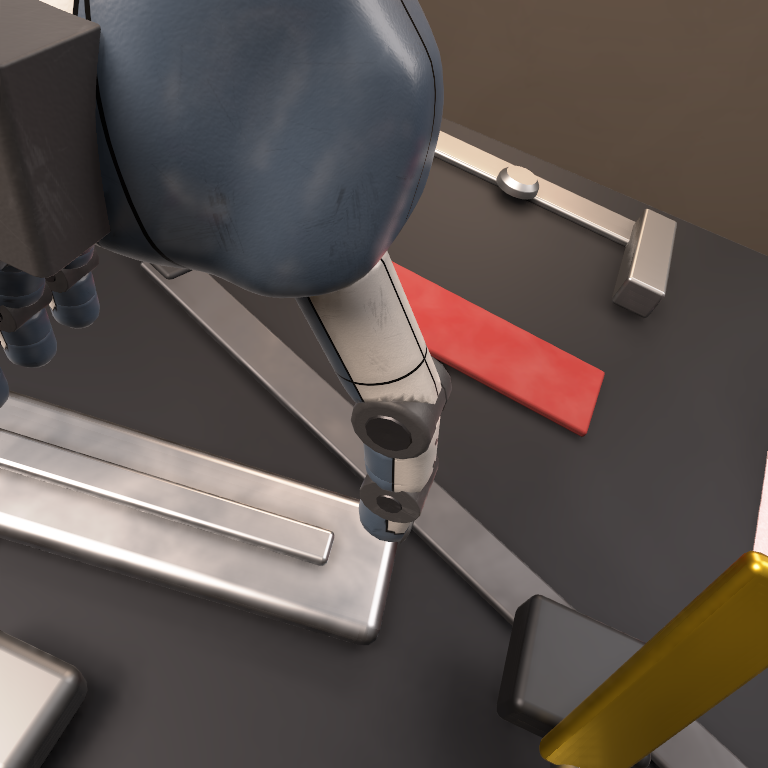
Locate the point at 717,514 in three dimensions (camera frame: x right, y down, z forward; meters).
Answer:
(0.260, 0.102, 0.463)

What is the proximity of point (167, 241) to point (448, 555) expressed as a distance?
0.320 metres

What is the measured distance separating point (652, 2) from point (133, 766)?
180.9 cm

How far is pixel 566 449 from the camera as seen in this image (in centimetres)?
46.7

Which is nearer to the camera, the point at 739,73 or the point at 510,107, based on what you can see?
the point at 739,73

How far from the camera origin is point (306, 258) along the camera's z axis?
0.337ft

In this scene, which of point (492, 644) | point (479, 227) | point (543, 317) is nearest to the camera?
point (492, 644)

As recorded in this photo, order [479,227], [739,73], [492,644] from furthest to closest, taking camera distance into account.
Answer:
[739,73] → [479,227] → [492,644]

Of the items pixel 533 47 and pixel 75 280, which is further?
pixel 533 47

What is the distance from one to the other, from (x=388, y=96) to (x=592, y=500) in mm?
404

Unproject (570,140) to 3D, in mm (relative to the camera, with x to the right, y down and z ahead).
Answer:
(551, -719, 1755)

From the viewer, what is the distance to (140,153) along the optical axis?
84 millimetres

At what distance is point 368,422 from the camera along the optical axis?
15.1cm

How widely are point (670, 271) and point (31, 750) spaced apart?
686 millimetres

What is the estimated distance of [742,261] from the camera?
0.718m

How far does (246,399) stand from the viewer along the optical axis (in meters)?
0.423

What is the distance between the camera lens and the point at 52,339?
8.10 inches

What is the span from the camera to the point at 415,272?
1.824 feet

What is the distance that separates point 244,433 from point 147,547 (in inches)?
4.10

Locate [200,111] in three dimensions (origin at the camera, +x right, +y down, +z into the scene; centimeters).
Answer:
(-2.6, -3.8, 8.4)

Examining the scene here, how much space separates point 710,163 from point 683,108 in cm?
17.9

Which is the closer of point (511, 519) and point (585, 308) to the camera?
point (511, 519)

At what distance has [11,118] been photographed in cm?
6.9
